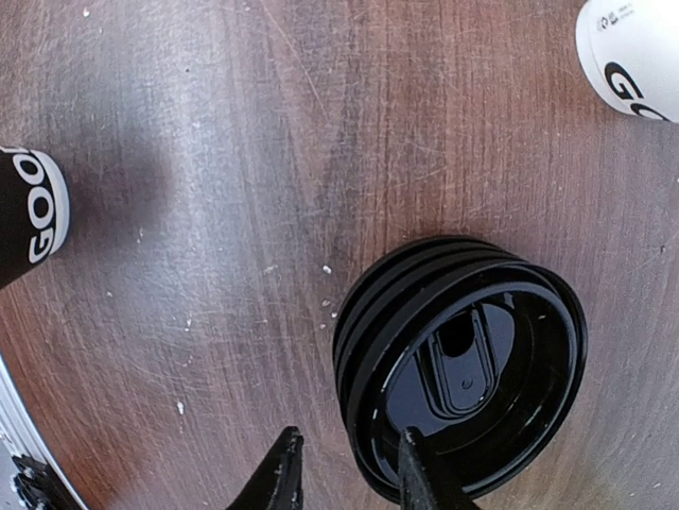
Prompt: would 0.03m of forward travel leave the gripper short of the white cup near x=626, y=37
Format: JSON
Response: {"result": true}

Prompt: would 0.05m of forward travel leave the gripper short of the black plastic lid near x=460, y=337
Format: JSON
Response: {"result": false}

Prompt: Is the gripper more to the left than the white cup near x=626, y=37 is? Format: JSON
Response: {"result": true}

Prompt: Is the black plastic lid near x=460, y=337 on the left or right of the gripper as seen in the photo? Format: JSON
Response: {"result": "right"}

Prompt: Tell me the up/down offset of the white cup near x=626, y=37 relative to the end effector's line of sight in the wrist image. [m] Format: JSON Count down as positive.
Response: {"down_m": -0.122}

